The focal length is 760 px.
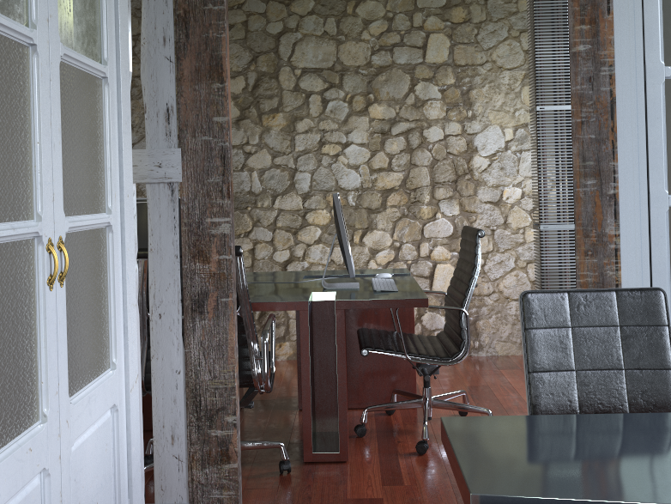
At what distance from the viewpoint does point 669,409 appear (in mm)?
2206

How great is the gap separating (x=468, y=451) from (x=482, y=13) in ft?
14.3

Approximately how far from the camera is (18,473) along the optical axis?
5.23 feet

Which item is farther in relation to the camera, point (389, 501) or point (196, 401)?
point (389, 501)

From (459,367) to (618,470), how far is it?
147 inches

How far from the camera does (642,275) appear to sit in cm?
257

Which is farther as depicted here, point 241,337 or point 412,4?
point 412,4

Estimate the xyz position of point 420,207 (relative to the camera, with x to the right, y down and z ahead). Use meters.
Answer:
(0.61, -0.33, 5.51)

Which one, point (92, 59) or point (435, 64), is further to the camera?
point (435, 64)

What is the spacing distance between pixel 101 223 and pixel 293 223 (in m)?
3.44

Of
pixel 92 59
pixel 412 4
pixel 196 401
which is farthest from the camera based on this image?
pixel 412 4

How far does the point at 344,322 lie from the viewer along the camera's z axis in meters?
3.47

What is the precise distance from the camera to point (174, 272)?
269cm

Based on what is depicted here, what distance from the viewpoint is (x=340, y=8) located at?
541 centimetres

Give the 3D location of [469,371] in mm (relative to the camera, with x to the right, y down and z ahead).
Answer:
(893, 789, 5153)

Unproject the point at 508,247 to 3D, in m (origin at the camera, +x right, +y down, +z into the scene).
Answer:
(1.25, -0.03, 5.53)

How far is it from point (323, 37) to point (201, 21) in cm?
294

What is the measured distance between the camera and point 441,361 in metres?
3.64

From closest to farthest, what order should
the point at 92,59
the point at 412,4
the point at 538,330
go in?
1. the point at 92,59
2. the point at 538,330
3. the point at 412,4

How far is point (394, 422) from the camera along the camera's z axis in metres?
4.10

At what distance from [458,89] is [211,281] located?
3.32 metres

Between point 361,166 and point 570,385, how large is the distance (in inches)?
136

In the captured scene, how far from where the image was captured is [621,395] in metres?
2.22
